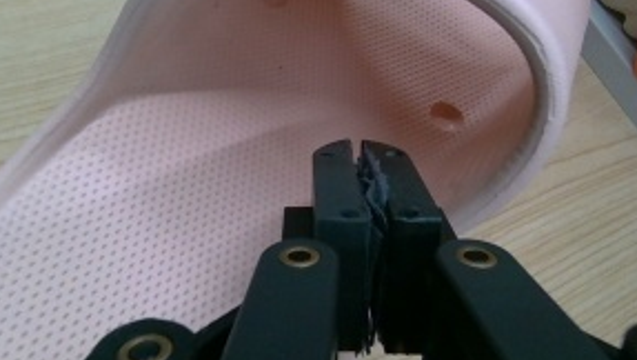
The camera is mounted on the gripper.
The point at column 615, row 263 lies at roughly 16.4 cm from the camera.
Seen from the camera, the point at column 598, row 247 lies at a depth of 16.5 cm.
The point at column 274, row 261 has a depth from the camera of 7.2 cm.
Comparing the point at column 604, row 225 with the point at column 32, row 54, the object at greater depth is the point at column 604, row 225.
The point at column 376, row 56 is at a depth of 15.4 cm.
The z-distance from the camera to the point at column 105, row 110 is 12.7 cm.
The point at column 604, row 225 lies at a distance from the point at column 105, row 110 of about 16.5 cm.
